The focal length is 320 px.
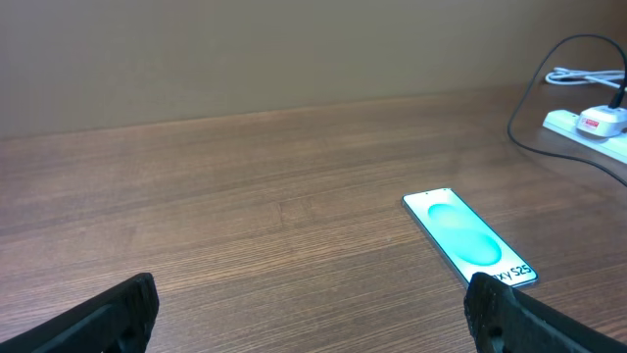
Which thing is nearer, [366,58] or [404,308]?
[404,308]

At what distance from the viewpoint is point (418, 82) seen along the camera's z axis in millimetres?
682

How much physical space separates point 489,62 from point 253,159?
22.93 inches

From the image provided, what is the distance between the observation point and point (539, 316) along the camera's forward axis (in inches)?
2.65

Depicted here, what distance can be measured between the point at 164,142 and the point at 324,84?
31.3 centimetres

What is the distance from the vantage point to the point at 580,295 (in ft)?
0.93

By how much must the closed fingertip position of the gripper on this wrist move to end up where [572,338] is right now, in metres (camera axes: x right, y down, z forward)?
(0.049, -0.003, -0.036)

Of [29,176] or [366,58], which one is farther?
[366,58]

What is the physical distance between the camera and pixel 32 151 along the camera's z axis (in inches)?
19.15

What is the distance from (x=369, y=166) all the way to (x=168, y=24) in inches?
15.10

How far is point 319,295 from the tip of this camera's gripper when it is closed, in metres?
0.20

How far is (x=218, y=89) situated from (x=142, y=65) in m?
0.13

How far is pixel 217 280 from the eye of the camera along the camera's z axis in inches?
11.64

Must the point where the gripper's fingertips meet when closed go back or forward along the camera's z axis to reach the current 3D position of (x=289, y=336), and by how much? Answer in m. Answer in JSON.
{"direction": "forward", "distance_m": 0.157}

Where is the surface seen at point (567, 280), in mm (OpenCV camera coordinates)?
(240, 98, 298)

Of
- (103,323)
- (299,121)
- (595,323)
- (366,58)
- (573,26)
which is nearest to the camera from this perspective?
(103,323)

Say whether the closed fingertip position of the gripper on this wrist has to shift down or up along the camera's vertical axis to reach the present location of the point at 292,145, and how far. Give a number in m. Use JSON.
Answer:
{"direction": "up", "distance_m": 0.084}

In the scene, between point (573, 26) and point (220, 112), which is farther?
point (573, 26)

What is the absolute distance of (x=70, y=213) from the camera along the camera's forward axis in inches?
14.54

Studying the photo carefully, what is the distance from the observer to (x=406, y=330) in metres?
0.26

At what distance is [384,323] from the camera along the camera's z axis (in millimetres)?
262

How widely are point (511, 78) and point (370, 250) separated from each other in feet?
2.19

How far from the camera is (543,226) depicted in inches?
14.12

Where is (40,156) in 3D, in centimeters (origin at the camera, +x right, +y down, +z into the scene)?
(-41.3, -3.2, 47.3)

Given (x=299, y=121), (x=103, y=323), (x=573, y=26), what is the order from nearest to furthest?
1. (x=103, y=323)
2. (x=299, y=121)
3. (x=573, y=26)

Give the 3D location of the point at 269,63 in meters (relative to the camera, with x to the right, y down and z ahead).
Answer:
(-0.080, -0.206, 0.572)

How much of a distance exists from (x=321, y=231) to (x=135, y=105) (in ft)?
1.37
